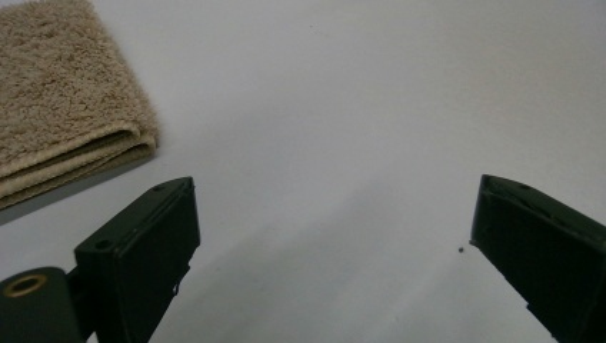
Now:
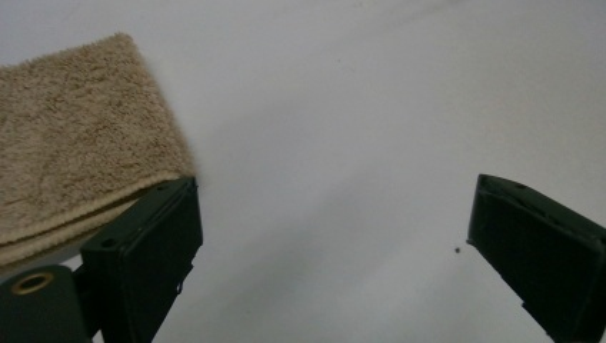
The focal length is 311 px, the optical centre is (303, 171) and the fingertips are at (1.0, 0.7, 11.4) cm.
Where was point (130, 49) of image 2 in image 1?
[84, 5]
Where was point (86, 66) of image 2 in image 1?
[33, 21]
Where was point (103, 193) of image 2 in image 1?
[49, 145]
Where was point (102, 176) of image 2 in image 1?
[48, 128]
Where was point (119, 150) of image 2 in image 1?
[69, 103]
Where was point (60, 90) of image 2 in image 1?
[2, 45]
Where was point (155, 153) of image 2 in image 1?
[111, 105]
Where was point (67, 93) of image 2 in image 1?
[10, 48]
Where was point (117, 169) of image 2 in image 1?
[67, 121]
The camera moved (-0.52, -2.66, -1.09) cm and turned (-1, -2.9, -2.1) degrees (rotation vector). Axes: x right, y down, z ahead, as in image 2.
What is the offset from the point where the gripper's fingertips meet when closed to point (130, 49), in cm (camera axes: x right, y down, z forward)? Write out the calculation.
Same point in image 1: (84, 5)
Lens distortion: small
Without the rotation = (84, 5) rotated by (1, 2.9, 2.1) degrees = (111, -4)
Shift in y = -4 - 49 = -53 px
Pixels from centre = -4 - 171 = -175 px
Depth = (focal length * move down - pixels from centre * move ahead) / shift = (311 * (-2.66) - (-175) * (-1.09)) / (-53) = (-827.26 - 190.75) / (-53) = -1018.01 / (-53) = 19.2 cm
Right of the camera = (x - centre x) * depth / focal length = (130 - 303) * 19.2 / 311 = -10.7 cm
Down from the camera = (y - centre y) * depth / focal length = (49 - 171) * 19.2 / 311 = -7.5 cm
From the fingertips = (right, down, depth) - fingertips = (-10.7, -7.5, 19.2) - (1.0, 0.7, 11.4) = (-11.7, -8.2, 7.8) cm
Between the fingers? no
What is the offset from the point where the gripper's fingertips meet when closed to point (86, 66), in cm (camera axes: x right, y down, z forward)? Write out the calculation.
Same point in image 1: (33, 21)
Lens distortion: small
Without the rotation = (33, 21) rotated by (1, 2.9, 2.1) degrees = (63, 11)
Shift in y = 11 - 66 = -55 px
Pixels from centre = 11 - 171 = -160 px
Depth = (focal length * move down - pixels from centre * move ahead) / shift = (311 * (-2.66) - (-160) * (-1.09)) / (-55) = (-827.26 - 174.4) / (-55) = -1001.66 / (-55) = 18.2 cm
Right of the camera = (x - centre x) * depth / focal length = (86 - 303) * 18.2 / 311 = -12.7 cm
Down from the camera = (y - centre y) * depth / focal length = (66 - 171) * 18.2 / 311 = -6.1 cm
From the fingertips = (right, down, depth) - fingertips = (-12.7, -6.1, 18.2) - (1.0, 0.7, 11.4) = (-13.7, -6.8, 6.8) cm
Between the fingers? no
